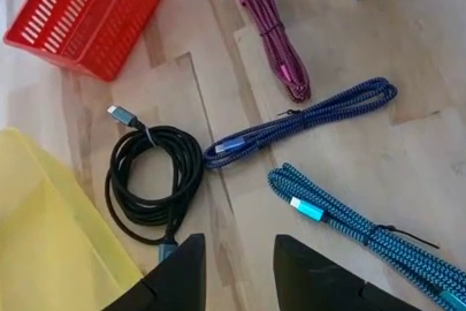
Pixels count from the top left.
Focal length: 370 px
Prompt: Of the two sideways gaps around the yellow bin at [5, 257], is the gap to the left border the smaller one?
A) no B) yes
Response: B

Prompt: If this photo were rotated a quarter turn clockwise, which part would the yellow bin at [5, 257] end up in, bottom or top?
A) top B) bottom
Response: A

